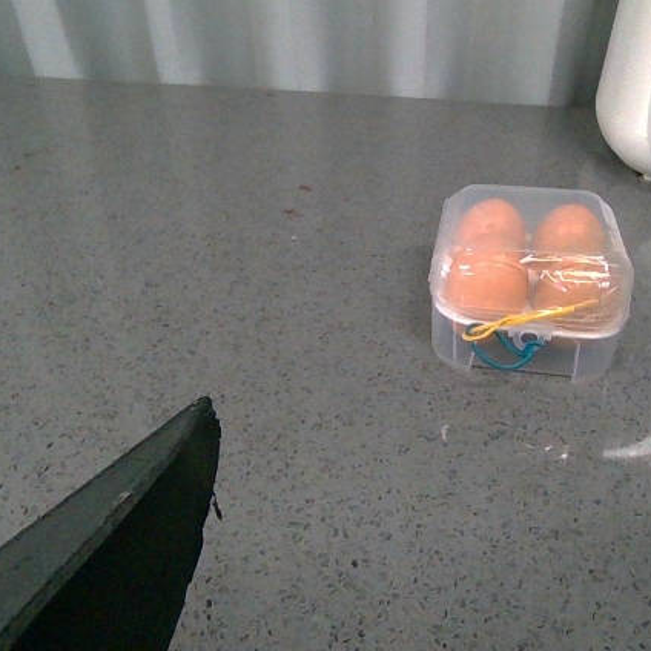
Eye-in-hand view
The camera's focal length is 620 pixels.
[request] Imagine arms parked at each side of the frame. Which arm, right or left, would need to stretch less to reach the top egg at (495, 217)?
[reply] right
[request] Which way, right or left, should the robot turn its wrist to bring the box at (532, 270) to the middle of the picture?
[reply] right
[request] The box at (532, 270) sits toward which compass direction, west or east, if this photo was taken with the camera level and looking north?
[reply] east
